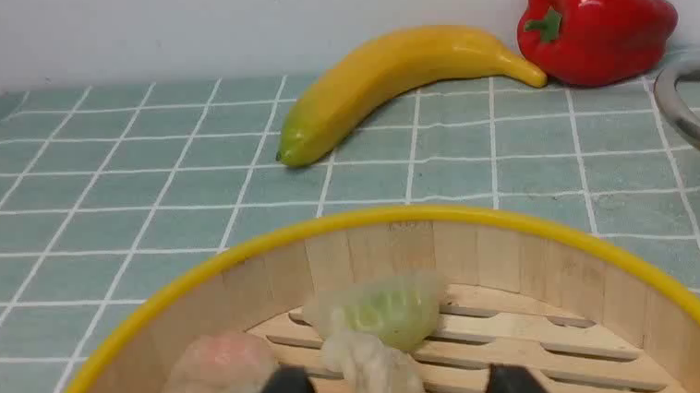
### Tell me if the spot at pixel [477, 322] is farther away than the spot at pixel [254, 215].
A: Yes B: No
B: No

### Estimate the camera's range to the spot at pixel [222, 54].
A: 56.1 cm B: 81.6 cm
A: 56.1 cm

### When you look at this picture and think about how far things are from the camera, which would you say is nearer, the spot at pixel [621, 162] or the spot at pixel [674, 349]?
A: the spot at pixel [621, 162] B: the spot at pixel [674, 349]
B: the spot at pixel [674, 349]

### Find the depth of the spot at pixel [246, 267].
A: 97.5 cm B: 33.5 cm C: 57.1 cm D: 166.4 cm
B: 33.5 cm

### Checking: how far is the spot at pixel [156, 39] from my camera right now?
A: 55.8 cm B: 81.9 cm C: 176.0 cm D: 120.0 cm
A: 55.8 cm

